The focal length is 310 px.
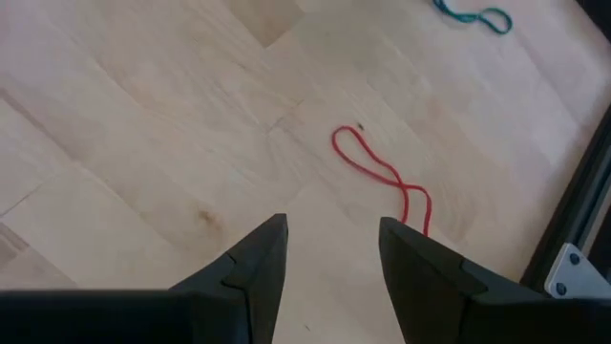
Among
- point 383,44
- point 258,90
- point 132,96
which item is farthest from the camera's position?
point 383,44

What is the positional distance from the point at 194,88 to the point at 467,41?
0.255 meters

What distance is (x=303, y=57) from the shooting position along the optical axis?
236 mm

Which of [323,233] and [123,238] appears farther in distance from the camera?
[323,233]

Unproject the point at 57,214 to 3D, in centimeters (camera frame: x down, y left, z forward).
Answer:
(2.3, 13.9, 17.0)

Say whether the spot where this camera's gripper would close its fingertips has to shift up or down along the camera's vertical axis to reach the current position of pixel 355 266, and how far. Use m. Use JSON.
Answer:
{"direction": "down", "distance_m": 0.047}

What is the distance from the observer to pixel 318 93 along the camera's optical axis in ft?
0.770

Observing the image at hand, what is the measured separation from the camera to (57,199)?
17.1cm

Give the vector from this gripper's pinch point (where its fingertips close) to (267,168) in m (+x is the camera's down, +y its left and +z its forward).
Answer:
(-0.022, 0.038, 0.103)

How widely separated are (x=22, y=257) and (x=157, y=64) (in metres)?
0.133

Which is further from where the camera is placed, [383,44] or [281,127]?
[383,44]

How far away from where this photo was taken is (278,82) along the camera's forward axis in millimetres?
226

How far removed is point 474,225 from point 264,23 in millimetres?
233

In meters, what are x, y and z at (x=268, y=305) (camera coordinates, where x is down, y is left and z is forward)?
(0.032, 0.010, 0.076)

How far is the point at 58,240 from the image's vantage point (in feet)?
0.551

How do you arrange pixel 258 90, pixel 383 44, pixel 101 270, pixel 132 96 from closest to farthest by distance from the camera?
pixel 101 270, pixel 132 96, pixel 258 90, pixel 383 44

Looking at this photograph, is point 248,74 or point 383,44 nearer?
point 248,74

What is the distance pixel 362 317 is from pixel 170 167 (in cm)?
16.2

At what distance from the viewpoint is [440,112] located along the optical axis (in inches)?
10.54

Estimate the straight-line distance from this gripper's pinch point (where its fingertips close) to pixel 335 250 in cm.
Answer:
11.2

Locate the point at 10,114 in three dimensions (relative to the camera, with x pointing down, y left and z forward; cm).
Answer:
(-3.3, 16.6, 17.2)

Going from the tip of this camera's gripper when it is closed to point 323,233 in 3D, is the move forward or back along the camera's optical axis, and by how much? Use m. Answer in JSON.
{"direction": "forward", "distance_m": 0.106}

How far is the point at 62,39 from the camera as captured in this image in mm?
187

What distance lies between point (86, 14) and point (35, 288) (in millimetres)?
164

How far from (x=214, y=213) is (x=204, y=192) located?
15 mm

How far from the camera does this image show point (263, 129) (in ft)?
0.709

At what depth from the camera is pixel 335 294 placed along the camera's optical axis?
20.9 centimetres
